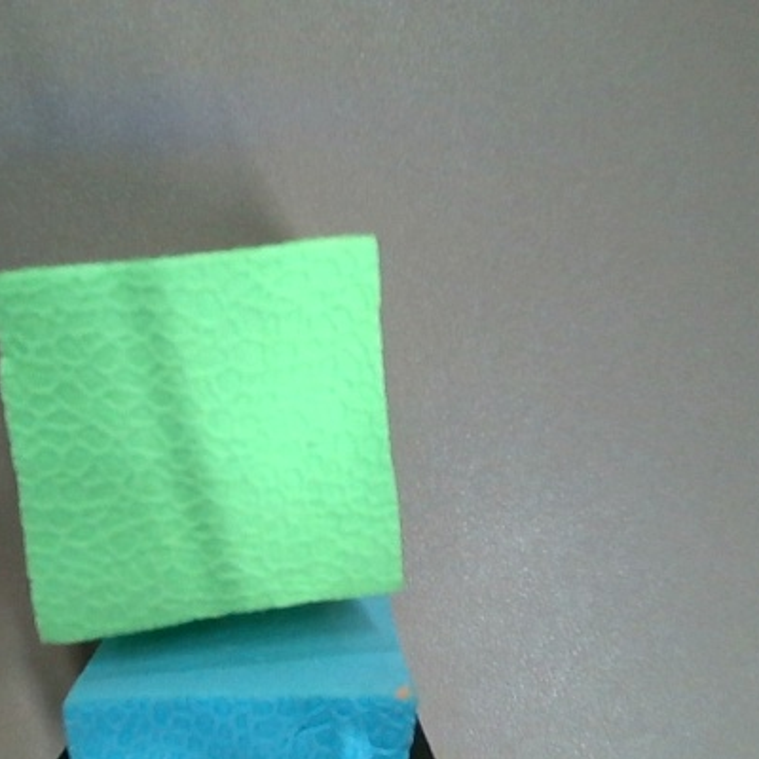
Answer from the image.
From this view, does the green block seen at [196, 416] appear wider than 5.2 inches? no
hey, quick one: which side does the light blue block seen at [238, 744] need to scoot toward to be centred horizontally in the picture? right
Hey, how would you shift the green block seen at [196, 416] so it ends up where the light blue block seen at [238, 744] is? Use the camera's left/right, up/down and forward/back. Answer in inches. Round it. 0 to the right, 2 down, 0 back
